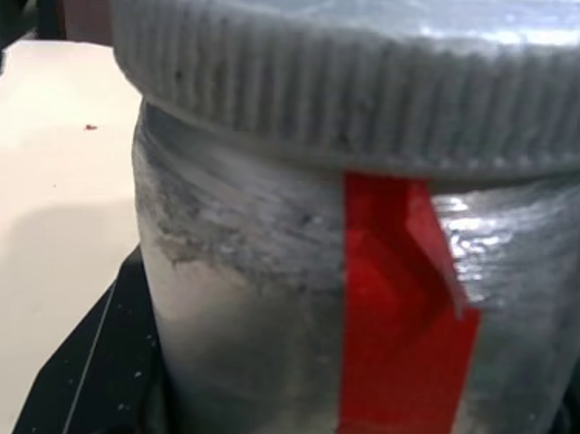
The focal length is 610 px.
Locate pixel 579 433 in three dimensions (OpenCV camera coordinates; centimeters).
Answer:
(2.8, 2.1, 6.0)

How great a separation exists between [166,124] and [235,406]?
2.8cm

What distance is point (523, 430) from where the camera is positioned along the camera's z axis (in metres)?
0.059

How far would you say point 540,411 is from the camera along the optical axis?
59mm

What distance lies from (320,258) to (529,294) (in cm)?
2.0

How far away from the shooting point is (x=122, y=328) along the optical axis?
0.066 metres

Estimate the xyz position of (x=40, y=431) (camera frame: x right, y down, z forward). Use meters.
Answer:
(-0.023, 0.020, 0.057)

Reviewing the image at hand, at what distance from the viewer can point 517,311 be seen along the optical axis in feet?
0.186

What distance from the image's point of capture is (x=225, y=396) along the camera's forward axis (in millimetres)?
58

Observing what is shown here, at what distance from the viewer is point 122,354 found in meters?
0.063

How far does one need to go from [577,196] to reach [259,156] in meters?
0.030

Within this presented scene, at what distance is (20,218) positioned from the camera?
0.366m

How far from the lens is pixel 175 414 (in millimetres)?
65

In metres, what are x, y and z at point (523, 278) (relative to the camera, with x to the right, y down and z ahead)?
(0.021, 0.006, 0.056)

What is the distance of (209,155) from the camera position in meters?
0.055
